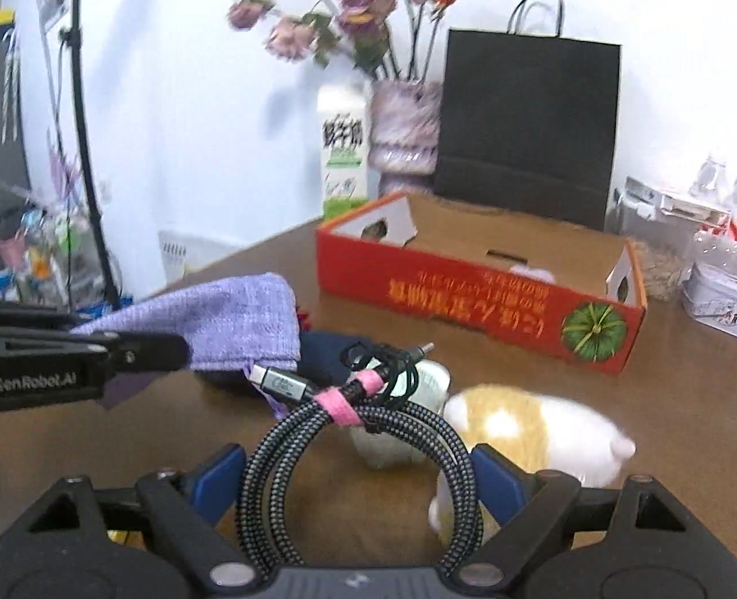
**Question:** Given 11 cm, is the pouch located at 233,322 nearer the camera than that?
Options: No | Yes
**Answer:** No

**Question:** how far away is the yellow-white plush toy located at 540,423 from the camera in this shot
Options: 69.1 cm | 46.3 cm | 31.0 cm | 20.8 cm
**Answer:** 20.8 cm

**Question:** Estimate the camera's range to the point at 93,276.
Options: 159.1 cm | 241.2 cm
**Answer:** 159.1 cm

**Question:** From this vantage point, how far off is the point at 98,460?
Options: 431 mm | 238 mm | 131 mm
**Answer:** 238 mm

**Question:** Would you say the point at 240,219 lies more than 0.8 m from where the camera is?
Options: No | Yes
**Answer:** Yes

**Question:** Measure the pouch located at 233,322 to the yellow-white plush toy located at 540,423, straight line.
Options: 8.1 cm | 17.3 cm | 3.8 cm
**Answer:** 17.3 cm

